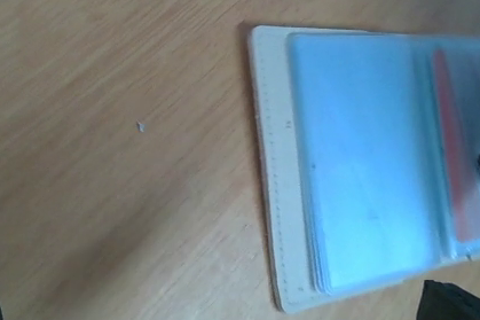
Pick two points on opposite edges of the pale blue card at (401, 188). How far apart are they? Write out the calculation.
Physical span ~ 10.4 cm
Opposite edges: (386, 33), (411, 277)
Apparent span = sqrt((411 - 386)**2 + (277 - 33)**2) = 245 px
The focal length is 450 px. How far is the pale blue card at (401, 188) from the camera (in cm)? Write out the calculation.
Distance from the camera = focal length * physical span / apparent span = 450 * 10.4 / 245 = 19.1 cm
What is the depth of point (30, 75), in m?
0.13
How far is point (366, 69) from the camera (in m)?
0.19
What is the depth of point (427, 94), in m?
0.20
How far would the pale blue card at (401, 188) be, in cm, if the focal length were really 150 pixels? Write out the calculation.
Distance from the camera = focal length * physical span / apparent span = 150 * 10.4 / 245 = 6.4 cm
